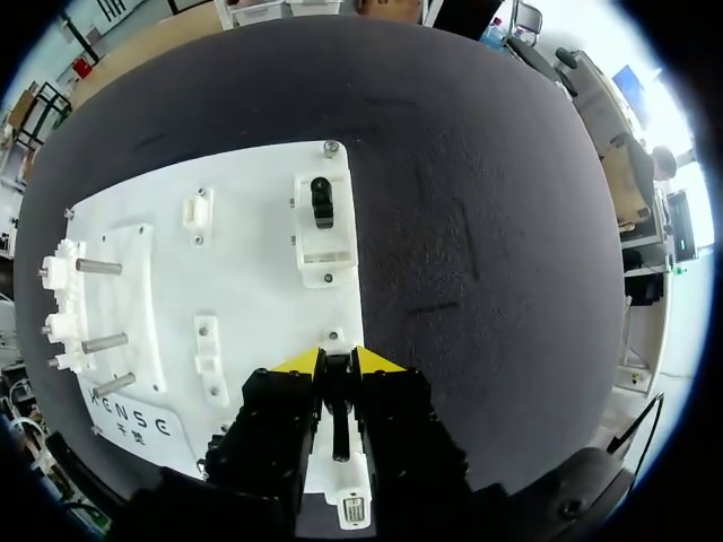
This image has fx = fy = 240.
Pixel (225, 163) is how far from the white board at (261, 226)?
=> Approximately 2.1in.
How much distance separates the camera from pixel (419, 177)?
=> Approximately 6.0in.
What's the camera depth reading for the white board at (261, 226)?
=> Approximately 5.2in.
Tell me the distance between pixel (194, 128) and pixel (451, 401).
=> Approximately 11.4in.
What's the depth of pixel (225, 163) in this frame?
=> Approximately 5.2in.
